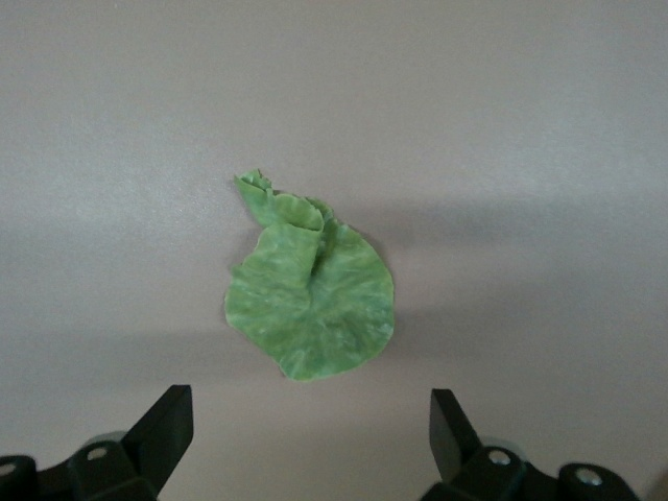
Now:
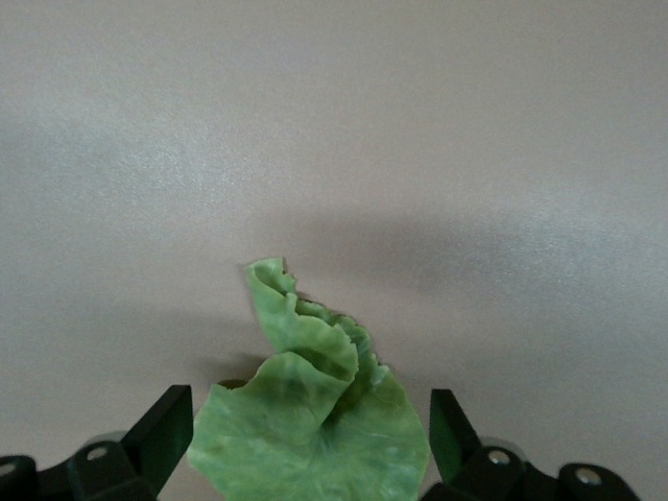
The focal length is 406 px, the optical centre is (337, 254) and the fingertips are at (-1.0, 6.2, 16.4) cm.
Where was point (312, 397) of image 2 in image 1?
[298, 250]
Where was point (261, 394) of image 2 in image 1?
[264, 257]
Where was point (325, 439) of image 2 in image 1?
[316, 285]
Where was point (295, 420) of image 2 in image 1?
[292, 270]
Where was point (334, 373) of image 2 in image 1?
[308, 228]
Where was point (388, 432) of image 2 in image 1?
[357, 266]
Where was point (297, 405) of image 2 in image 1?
[291, 259]
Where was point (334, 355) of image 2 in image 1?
[306, 220]
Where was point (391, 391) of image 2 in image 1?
[353, 239]
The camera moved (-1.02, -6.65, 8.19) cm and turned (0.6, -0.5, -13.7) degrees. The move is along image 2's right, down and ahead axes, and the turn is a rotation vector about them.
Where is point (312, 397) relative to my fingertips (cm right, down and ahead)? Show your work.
In image 1: (298, 250)
Lens distortion: small
With the camera's turn undone = (298, 250) rotated by (-0.6, 0.5, 13.7) degrees = (303, 246)
Shift in y = 246 - 397 = -151 px
Pixels from centre = 246 - 254 = -8 px
Depth = (focal length * move down - pixels from centre * move ahead) / shift = (406 * (-6.65) - (-8) * 8.19) / (-151) = (-2699.9 - (-65.52)) / (-151) = -2634.38 / (-151) = 17.4 cm
Right of the camera = (x - centre x) * depth / focal length = (312 - 337) * 17.4 / 406 = -1.1 cm
Down from the camera = (y - centre y) * depth / focal length = (397 - 254) * 17.4 / 406 = 6.1 cm
From the fingertips = (right, down, depth) - fingertips = (-1.1, 6.1, 17.4) - (-1.0, 6.2, 16.4) = (-0.1, -0.1, 1.0) cm
Would closing now pinch that exact spot? maybe
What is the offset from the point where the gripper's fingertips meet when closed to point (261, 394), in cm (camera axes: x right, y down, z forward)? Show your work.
In image 1: (264, 257)
Lens distortion: small
With the camera's turn undone = (264, 257) rotated by (-0.6, 0.5, 13.7) degrees = (268, 244)
Shift in y = 244 - 394 = -150 px
Pixels from centre = 244 - 254 = -10 px
Depth = (focal length * move down - pixels from centre * move ahead) / shift = (406 * (-6.65) - (-10) * 8.19) / (-150) = (-2699.9 - (-81.9)) / (-150) = -2618 / (-150) = 17.5 cm
Right of the camera = (x - centre x) * depth / focal length = (261 - 337) * 17.5 / 406 = -3.3 cm
Down from the camera = (y - centre y) * depth / focal length = (394 - 254) * 17.5 / 406 = 6.0 cm
From the fingertips = (right, down, depth) - fingertips = (-3.3, 6.0, 17.5) - (-1.0, 6.2, 16.4) = (-2.3, -0.2, 1.1) cm
Would closing now pinch that exact spot? maybe
